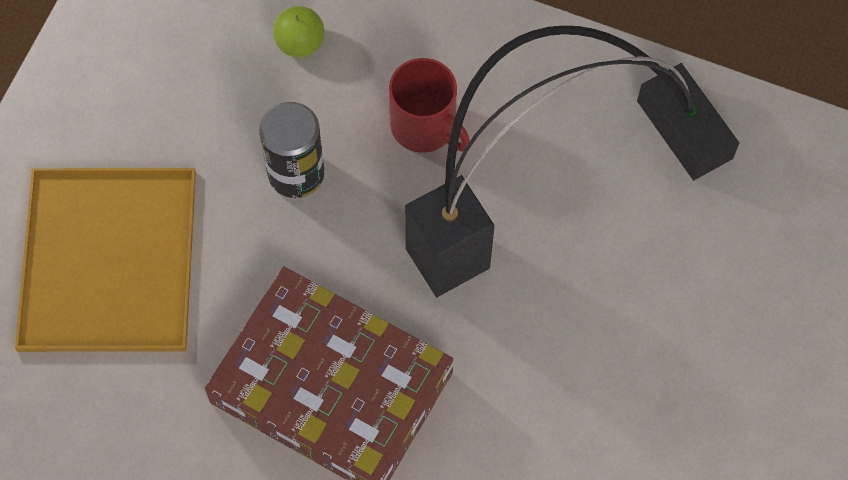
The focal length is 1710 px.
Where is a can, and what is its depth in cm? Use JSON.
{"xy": [292, 149], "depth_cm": 185.6}
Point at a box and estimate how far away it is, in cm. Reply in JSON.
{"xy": [329, 379], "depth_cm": 182.5}
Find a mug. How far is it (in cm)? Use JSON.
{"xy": [424, 98], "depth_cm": 201.3}
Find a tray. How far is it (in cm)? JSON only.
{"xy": [107, 260], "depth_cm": 193.4}
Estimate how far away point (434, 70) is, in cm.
195.4
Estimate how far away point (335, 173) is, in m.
1.980
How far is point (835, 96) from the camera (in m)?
2.855
